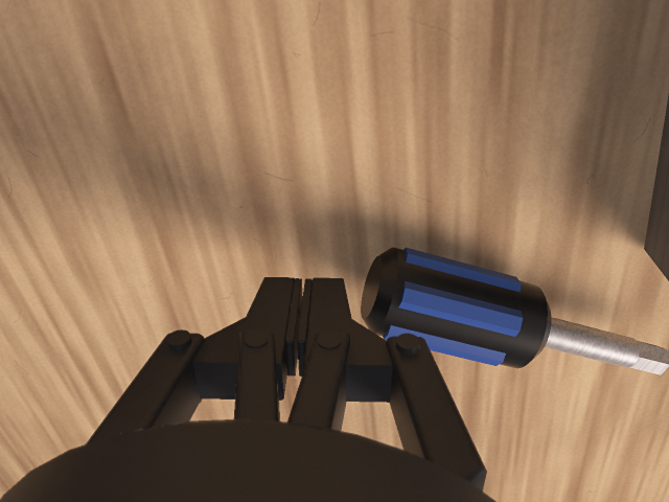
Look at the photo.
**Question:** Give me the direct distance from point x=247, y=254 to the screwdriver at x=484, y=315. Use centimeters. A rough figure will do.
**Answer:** 6

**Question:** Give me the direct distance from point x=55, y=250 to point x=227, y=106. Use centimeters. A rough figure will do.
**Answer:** 6

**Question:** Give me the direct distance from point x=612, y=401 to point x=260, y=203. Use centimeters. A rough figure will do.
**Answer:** 13

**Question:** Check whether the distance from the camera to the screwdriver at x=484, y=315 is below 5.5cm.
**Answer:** No

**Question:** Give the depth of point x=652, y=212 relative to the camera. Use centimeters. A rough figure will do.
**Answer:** 13

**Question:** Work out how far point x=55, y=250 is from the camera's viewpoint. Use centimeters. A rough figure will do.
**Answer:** 15

